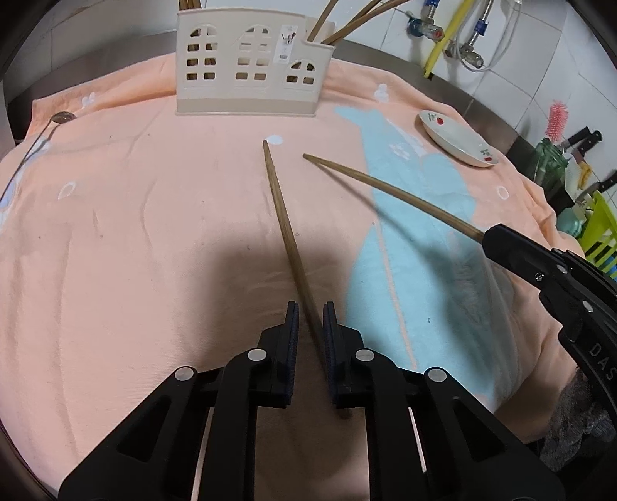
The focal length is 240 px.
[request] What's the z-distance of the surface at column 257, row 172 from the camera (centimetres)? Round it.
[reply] 19 centimetres.
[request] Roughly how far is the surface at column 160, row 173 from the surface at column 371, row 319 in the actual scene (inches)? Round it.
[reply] 8 inches.
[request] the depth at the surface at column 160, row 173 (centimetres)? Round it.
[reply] 17 centimetres.
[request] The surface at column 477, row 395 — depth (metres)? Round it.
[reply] 0.12 metres.
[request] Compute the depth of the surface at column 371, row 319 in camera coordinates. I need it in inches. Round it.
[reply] 6 inches.
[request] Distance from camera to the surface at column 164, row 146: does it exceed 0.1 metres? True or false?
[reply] True.
